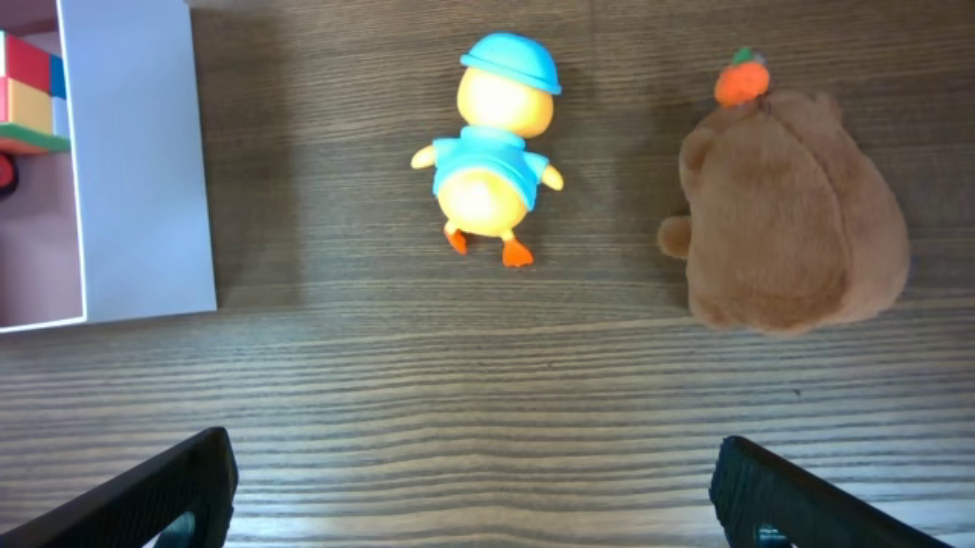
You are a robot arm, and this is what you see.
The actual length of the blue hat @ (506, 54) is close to 4.3 cm.
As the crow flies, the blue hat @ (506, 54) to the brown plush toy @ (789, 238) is 15.2 cm.
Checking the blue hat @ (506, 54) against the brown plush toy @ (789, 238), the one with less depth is the brown plush toy.
